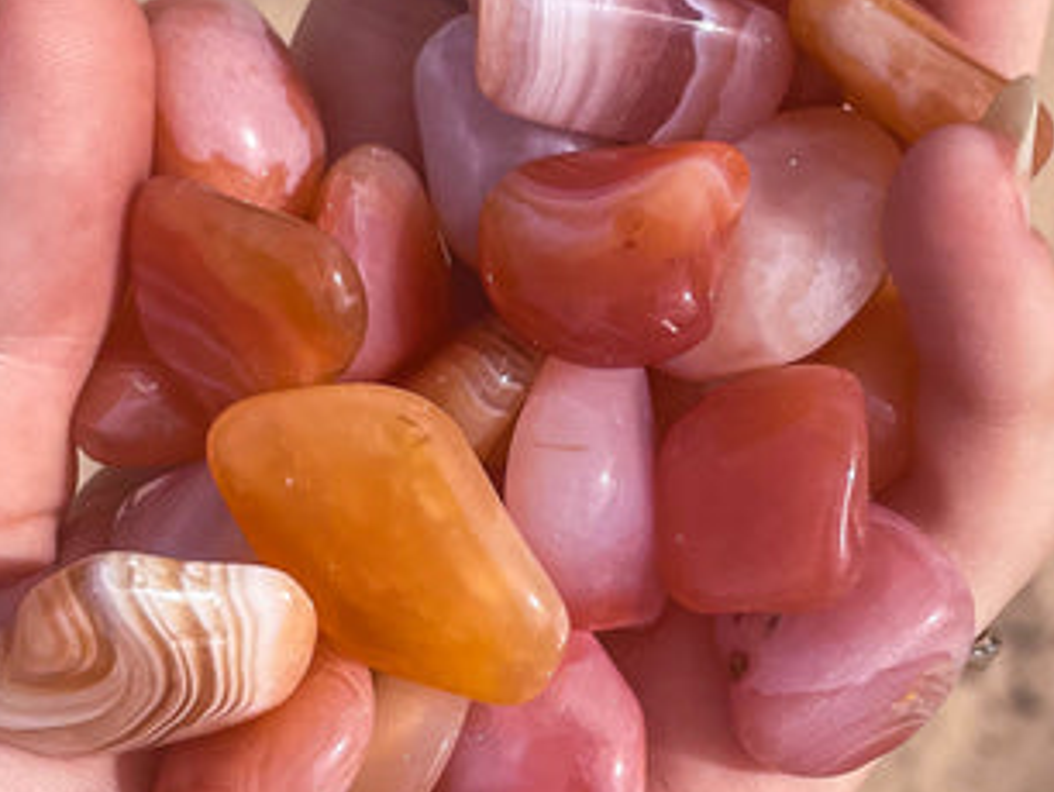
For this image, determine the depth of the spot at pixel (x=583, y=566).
28.3 cm
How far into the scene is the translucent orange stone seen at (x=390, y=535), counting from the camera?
27.2 cm
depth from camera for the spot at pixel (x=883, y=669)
27.4 cm
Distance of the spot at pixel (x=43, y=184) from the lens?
27.7 cm
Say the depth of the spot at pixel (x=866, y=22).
28.4 cm
